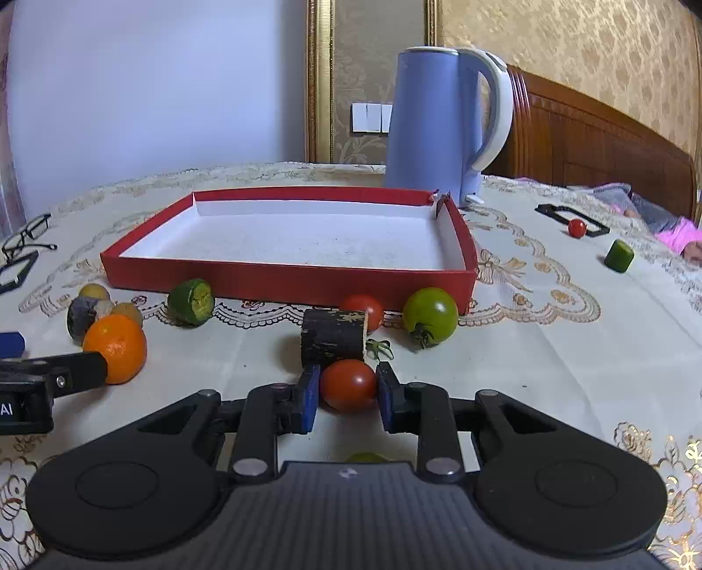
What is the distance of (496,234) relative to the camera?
1.155ft

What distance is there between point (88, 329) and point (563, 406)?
297mm

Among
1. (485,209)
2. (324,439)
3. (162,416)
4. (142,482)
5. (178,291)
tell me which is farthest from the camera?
(485,209)

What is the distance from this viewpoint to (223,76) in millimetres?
805

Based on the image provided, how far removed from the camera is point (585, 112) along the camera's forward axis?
0.893 m

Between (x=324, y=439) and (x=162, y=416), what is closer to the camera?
(x=162, y=416)

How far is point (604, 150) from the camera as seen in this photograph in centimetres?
95.4

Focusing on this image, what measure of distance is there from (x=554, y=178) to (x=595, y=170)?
274 millimetres

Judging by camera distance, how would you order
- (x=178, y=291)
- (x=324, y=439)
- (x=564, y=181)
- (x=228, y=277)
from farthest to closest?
(x=564, y=181) → (x=228, y=277) → (x=178, y=291) → (x=324, y=439)

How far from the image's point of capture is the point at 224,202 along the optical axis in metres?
0.386

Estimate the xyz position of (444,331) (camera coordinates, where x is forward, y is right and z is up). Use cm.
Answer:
(18.5, 5.7, -2.3)

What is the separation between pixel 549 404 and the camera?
148mm

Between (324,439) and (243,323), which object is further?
(243,323)

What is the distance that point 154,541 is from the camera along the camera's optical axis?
1.28 inches

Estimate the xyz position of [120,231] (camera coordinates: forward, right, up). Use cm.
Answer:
(36.9, -31.2, 8.4)

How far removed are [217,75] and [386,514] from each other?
1.114 metres

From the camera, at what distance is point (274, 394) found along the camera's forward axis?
0.094m

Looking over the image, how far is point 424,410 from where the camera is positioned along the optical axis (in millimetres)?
83

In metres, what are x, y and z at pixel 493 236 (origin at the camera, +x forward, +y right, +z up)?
(0.345, 0.168, 0.064)

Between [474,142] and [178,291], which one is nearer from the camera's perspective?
[178,291]

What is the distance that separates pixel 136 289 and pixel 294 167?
0.495 meters

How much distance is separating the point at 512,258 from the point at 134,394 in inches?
13.22

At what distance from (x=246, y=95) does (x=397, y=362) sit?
3.250 feet
